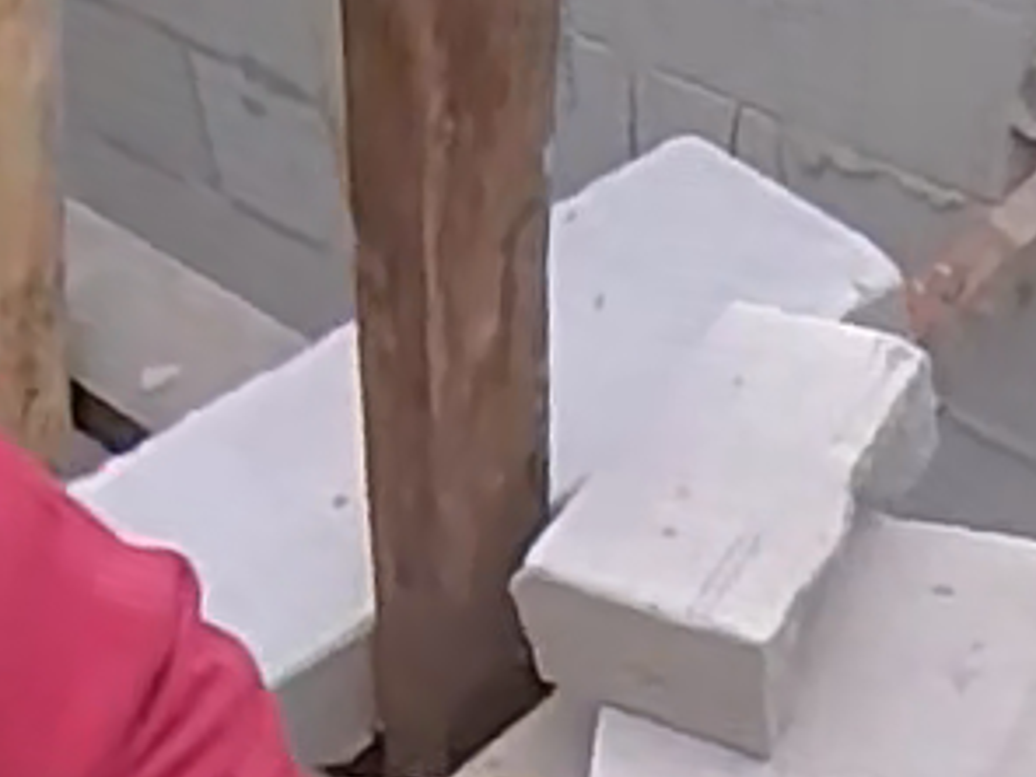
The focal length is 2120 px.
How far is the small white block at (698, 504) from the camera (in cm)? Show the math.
Edges: (836, 321), (624, 713)
Physical size ≈ 19.8 cm
Apparent size = √((836 - 624)² + (713 - 321)²) = 446 px
Distance = focal length · physical size / apparent size = 2120 · 19.8 / 446 = 94.1 cm
